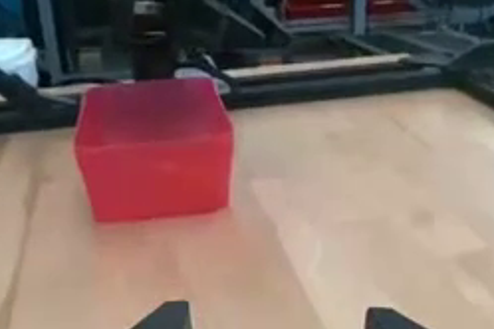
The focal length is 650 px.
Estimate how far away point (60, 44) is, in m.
2.623
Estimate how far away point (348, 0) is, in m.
3.556
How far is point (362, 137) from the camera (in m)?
0.663
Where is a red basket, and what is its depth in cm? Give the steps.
Position in the image: (153, 145)
Edge pixels: (78, 157), (232, 141)
Size in the image = sqrt((232 - 78)^2 + (157 - 141)^2) = 155 px
Actual size: about 11.7 cm
Depth = focal length * actual size / size in the image = 650 * 11.7 / 155 = 49.1 cm
